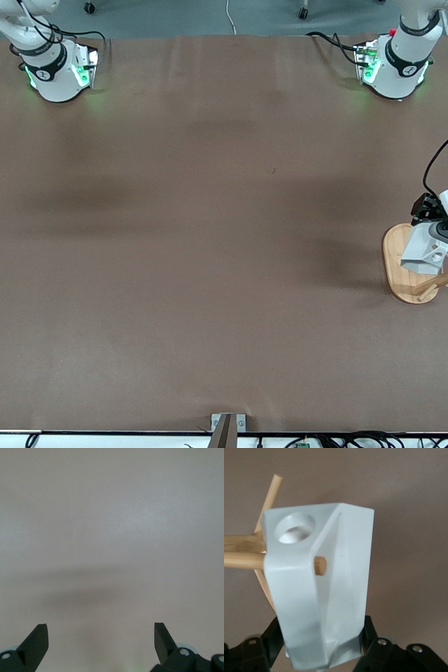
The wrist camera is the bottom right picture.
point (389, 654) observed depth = 10.1 cm
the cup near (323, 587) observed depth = 9.9 cm
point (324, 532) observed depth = 8.9 cm
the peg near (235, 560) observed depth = 9.9 cm
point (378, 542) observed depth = 37.8 cm
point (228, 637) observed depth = 37.5 cm
